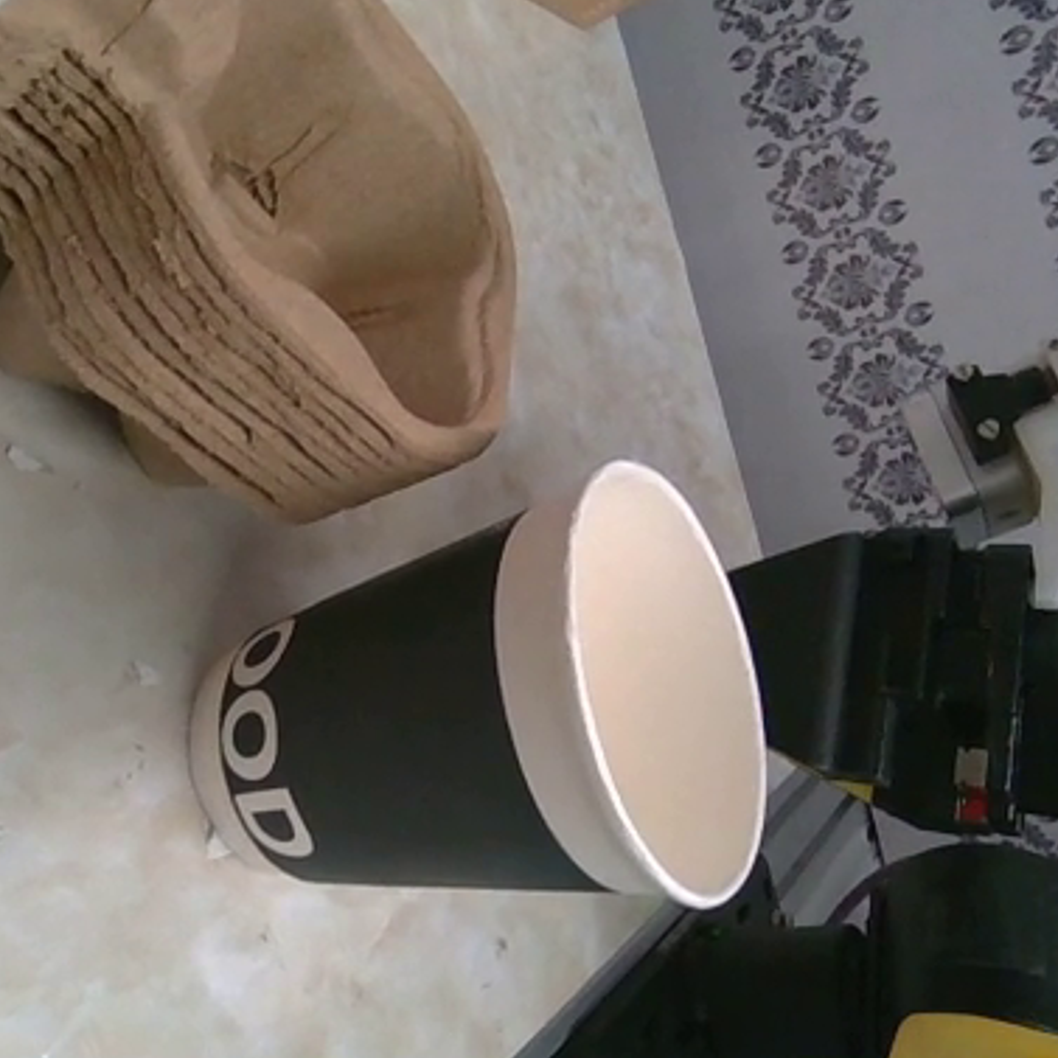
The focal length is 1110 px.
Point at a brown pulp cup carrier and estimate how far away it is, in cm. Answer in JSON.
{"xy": [152, 152], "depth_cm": 17.2}
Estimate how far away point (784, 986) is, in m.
0.386
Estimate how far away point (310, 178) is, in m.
0.251
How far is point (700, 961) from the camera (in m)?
0.410
